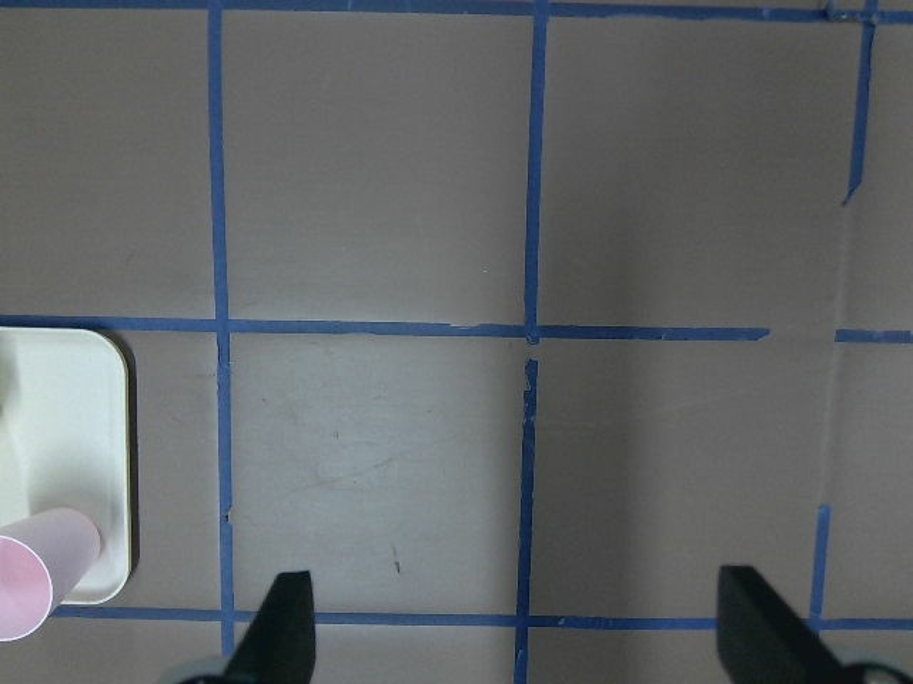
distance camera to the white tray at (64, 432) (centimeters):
52.3
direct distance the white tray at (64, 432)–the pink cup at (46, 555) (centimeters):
10.5
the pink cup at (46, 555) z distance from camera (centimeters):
45.5
